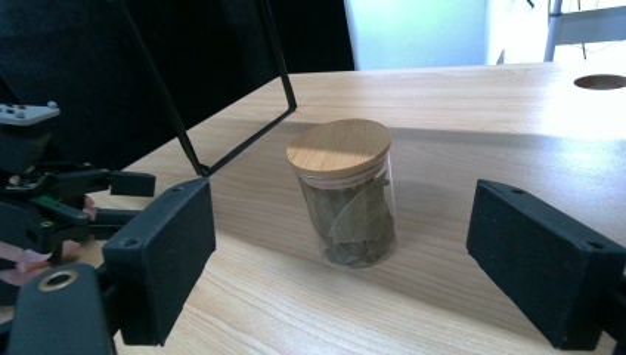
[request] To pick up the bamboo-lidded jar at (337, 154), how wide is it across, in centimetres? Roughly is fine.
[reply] 6 centimetres.
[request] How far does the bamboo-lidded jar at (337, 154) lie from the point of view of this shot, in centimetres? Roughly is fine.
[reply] 19 centimetres.
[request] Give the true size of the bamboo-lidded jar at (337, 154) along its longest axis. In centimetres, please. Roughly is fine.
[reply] 10 centimetres.
